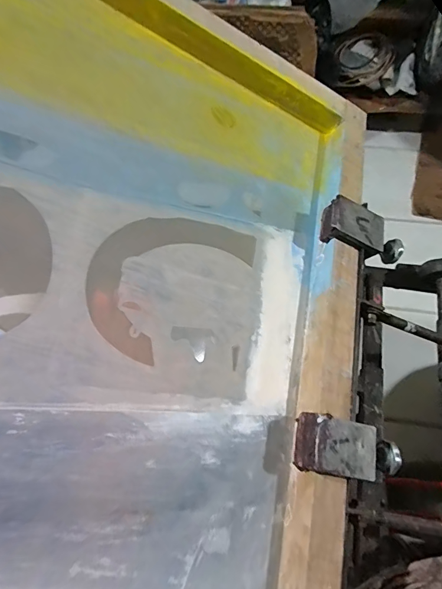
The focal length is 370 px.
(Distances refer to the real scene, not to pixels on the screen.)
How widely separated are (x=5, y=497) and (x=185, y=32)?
0.535 m

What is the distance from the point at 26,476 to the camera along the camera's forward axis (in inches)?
11.21

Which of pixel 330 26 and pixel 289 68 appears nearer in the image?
pixel 289 68

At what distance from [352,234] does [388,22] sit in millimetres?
1611

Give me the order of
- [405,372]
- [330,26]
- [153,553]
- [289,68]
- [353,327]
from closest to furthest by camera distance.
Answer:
[153,553] < [353,327] < [289,68] < [405,372] < [330,26]

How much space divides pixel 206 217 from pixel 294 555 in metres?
0.352

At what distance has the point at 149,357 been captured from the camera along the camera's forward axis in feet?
1.148

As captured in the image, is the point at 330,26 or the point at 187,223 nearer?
the point at 187,223

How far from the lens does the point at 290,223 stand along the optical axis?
1.570ft

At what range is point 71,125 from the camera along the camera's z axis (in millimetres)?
395

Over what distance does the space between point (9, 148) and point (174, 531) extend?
38.2 centimetres

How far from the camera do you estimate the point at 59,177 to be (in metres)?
0.364

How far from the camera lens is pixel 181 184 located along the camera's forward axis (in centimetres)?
42.6

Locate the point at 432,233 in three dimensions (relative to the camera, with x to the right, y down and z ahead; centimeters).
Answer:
(86.2, -24.8, 149.6)

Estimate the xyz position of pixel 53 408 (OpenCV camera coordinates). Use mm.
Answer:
(-139, 95, 305)

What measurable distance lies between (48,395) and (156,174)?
0.840ft

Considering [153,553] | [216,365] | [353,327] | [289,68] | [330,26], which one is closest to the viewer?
[153,553]

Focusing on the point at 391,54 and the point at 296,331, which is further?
the point at 391,54

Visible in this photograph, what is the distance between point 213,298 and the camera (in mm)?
396

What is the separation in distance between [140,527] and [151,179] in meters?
0.340

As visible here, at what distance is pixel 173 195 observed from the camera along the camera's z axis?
0.416 metres

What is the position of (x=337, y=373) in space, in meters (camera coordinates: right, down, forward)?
(0.124, 0.085, 0.393)

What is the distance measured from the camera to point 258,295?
16.55 inches
